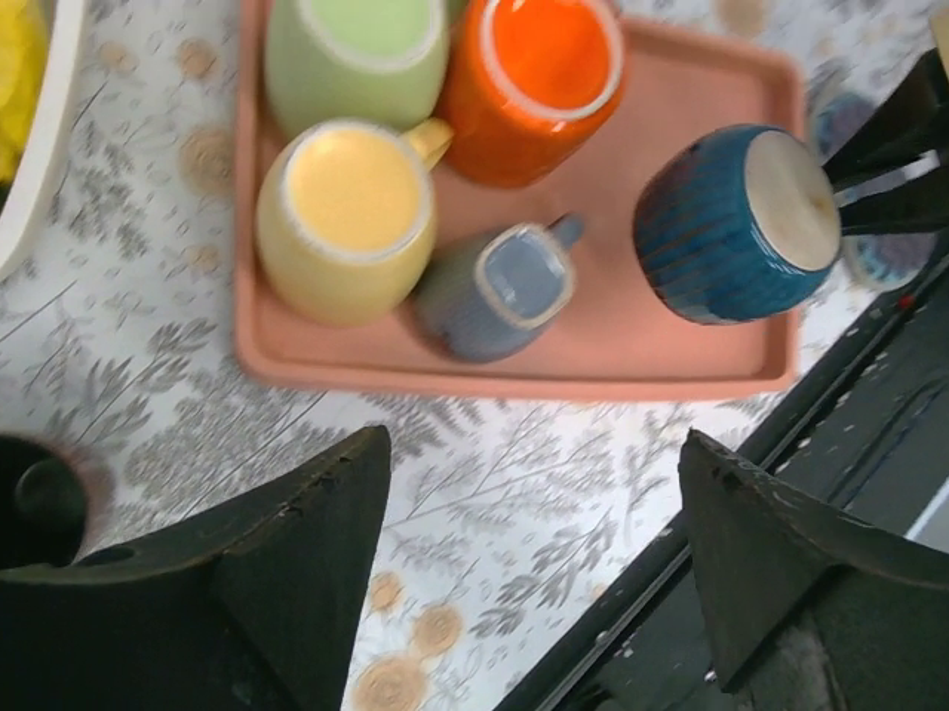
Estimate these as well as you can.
If a text caption were centered exactly between the orange mug near x=534, y=82 and the blue mug near x=734, y=215, on which side of the caption would the orange mug near x=534, y=82 be: left or right?
Options: right | left
left
If the orange mug near x=534, y=82 should be pushed away from the blue mug near x=734, y=215, do the fingers go on its left or right side in the camera image?
Options: right | left
right
